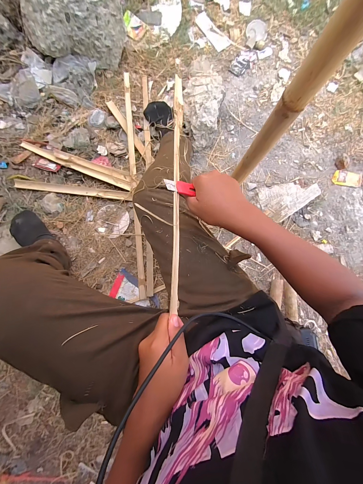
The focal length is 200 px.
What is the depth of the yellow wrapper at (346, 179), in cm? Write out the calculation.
Endpoints: (332, 176), (361, 181)
Physical size ≈ 12.5 cm
Size in pixels = sqrt((361 - 332)^2 + (181 - 176)^2) = 29 px
Depth = focal length * physical size / size in pixels = 200 * 12.5 / 29 = 86.2 cm
